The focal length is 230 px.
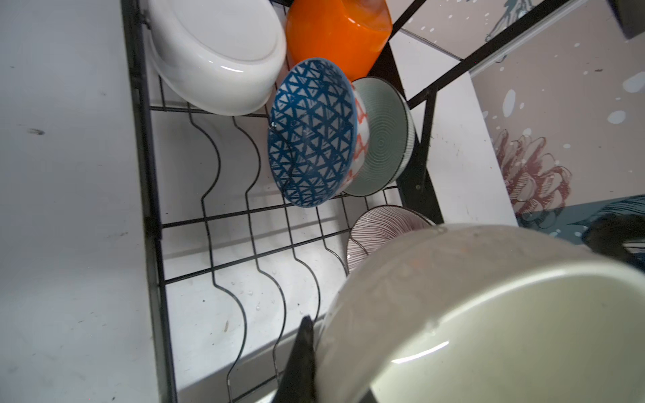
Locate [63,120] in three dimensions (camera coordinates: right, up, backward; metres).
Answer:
(-0.193, 0.053, -0.169)

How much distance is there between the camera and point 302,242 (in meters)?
0.241

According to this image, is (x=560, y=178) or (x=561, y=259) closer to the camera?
(x=561, y=259)

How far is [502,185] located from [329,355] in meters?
0.677

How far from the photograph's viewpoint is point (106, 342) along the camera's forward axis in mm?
154

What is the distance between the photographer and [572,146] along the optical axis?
518 millimetres

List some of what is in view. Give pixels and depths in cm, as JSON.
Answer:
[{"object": "blue-patterned bowl", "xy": [311, 133], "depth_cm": 24.6}, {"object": "green bowl", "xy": [384, 139], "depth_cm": 22.3}]

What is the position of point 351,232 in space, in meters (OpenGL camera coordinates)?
(0.033, -0.037, -0.252)

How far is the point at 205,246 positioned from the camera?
195 millimetres

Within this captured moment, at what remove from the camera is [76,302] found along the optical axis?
151mm

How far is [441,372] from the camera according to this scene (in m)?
0.101

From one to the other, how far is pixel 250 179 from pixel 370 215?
0.423 ft

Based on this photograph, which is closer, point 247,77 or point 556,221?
point 247,77

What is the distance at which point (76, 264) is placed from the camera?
0.509 ft

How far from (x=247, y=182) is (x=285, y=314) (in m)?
0.124

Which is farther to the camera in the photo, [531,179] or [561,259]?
[531,179]

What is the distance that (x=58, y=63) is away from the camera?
0.176 meters

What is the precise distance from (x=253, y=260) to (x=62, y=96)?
18.8 cm
